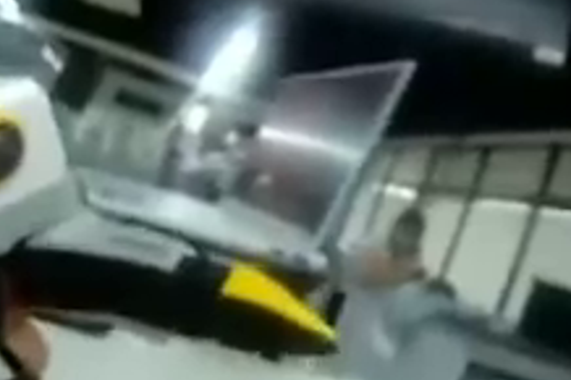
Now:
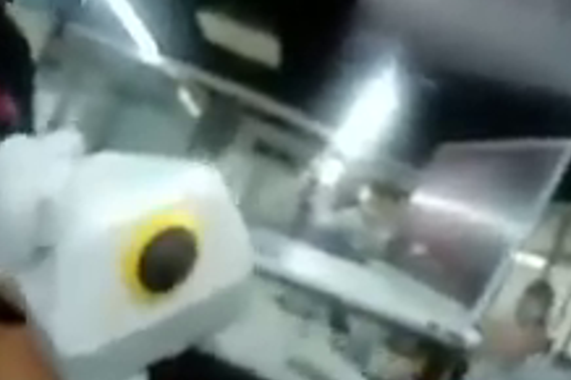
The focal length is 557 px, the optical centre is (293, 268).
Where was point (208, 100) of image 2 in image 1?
[70, 55]
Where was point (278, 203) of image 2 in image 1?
[146, 151]
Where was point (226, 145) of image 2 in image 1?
[88, 97]
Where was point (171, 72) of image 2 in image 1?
[33, 29]
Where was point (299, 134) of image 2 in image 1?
[164, 83]
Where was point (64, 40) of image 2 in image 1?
out of view
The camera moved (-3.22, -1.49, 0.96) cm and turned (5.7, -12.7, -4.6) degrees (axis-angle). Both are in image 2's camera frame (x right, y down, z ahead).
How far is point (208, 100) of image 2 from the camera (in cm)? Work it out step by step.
Same point in image 1: (70, 55)
Lens distortion: too large to triangulate
Depth by eye ≈ 561.0 cm
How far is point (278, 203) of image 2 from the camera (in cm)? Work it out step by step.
Same point in image 1: (146, 151)
Lens distortion: too large to triangulate
Depth by eye ≈ 599.9 cm
